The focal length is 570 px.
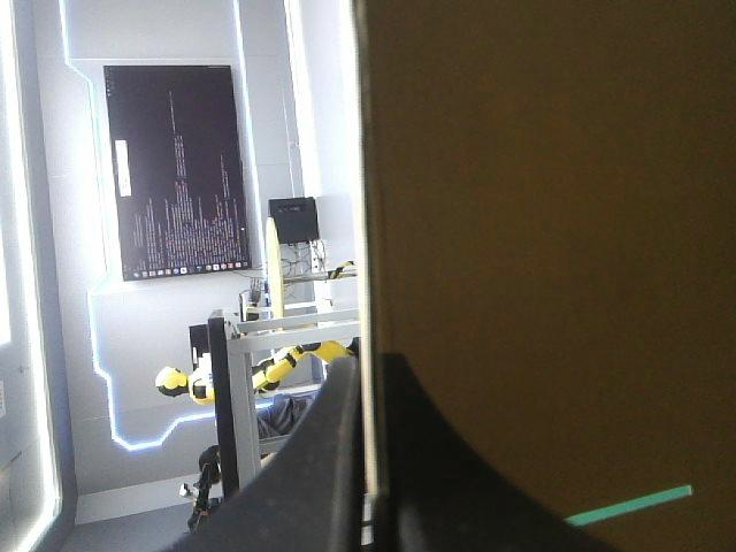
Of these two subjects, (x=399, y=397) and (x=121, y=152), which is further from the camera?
(x=121, y=152)

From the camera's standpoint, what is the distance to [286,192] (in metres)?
5.881

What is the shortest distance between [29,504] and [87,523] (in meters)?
0.716

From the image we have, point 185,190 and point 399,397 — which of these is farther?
point 185,190

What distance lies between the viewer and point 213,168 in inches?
228.36

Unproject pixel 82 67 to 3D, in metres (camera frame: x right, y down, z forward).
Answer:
(-2.710, -1.742, 5.541)

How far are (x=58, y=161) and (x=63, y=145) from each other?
0.164 meters

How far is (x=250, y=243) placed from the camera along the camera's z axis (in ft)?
19.200

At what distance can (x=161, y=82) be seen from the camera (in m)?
5.714

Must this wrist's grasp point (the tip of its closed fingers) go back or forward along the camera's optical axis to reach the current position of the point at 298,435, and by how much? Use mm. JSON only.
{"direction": "back", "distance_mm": 34}

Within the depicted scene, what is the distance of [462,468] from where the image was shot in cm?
7.5

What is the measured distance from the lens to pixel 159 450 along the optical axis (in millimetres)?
5564

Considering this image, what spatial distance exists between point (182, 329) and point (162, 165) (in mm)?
1653

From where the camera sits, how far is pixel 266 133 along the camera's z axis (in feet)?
19.241

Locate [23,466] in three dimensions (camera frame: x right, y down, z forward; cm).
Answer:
(-271.5, 175.3, 459.2)

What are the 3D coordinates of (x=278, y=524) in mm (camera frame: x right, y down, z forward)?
(-9, 31, 63)

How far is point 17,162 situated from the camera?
16.440ft

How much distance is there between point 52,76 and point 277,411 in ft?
12.732

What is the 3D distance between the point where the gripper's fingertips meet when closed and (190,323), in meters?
5.872

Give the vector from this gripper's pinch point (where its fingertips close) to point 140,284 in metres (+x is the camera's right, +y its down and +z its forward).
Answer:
(-2.181, 0.333, 5.482)

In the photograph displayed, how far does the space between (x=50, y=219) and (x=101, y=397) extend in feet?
5.785

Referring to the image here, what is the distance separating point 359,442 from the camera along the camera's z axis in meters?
0.088

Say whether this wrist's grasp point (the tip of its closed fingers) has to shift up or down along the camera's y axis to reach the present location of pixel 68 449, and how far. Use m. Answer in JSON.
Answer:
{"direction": "down", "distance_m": 1.827}

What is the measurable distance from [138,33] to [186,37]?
44.7 cm
